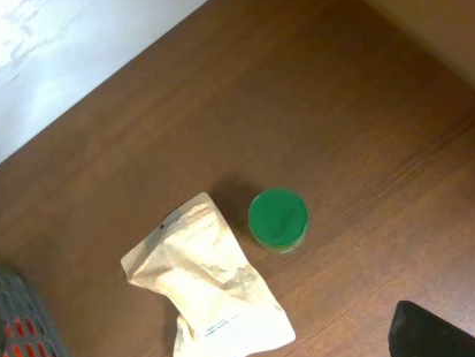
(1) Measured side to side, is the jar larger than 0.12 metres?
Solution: no
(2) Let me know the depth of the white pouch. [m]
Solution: 0.449 metres
